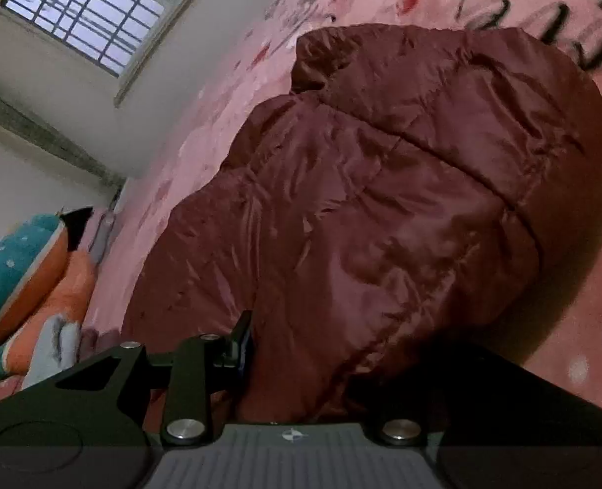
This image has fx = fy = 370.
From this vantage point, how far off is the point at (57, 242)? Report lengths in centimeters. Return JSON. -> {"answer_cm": 113.2}
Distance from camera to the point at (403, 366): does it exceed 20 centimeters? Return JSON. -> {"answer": false}
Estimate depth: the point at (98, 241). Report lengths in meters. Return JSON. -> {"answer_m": 1.516}
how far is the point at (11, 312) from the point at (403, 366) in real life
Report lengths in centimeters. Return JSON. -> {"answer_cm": 114.7}
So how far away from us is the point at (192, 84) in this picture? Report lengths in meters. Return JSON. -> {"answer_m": 2.284}
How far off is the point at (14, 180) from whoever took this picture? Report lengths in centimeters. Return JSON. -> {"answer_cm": 205.0}
